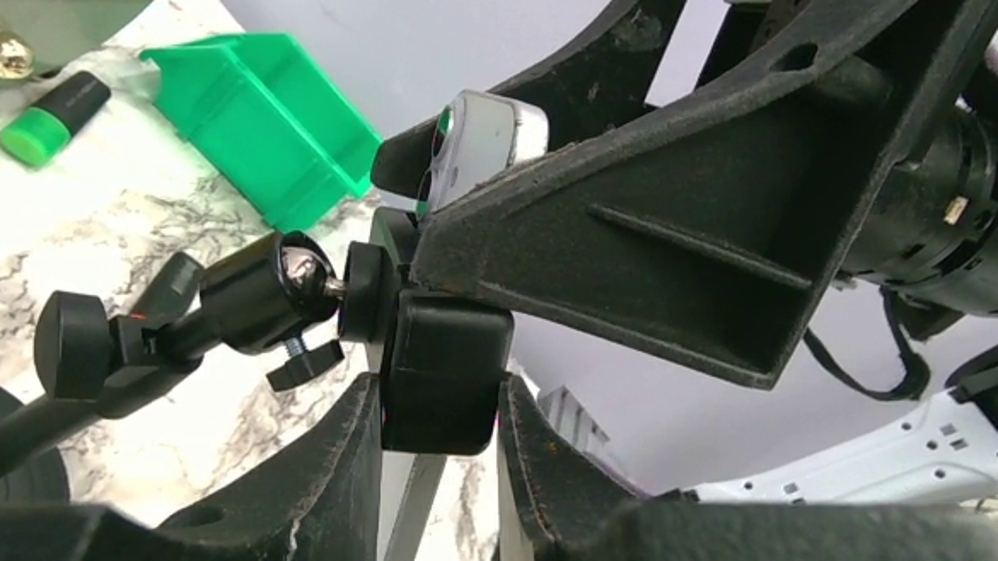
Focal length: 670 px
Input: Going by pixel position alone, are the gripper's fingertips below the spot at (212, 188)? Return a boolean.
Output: true
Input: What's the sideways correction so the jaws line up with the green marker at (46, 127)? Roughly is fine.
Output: 24 cm left
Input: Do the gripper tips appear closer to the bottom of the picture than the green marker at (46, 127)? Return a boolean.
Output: true
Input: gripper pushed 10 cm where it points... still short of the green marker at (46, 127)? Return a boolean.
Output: true
